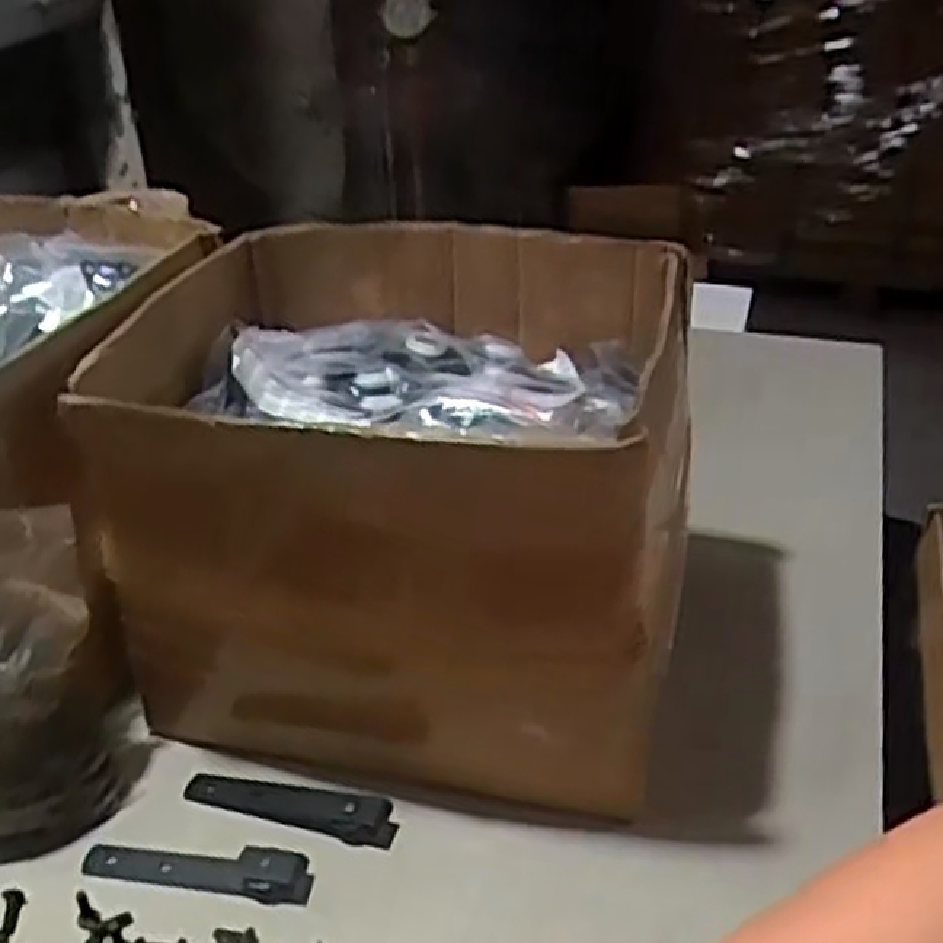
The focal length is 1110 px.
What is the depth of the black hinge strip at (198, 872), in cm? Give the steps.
Opposite edges: (83, 859), (313, 881)
Real span ≈ 12.3 cm
Span in the image = √((313 − 83)² + (881 − 859)²) = 231 px
Distance from the camera = focal length × real span ÷ span in the image = 1110 × 12.3 ÷ 231 = 59.1 cm
